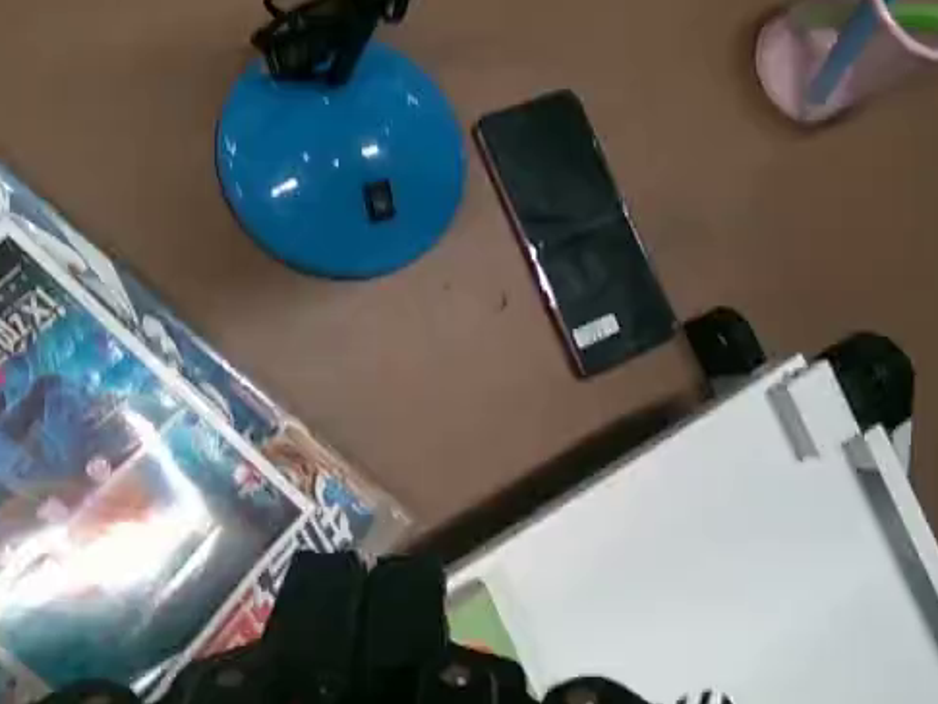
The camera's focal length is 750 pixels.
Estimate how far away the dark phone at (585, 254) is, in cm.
45.4
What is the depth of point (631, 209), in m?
0.473
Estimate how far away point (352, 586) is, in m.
0.125
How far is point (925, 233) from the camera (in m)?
0.543
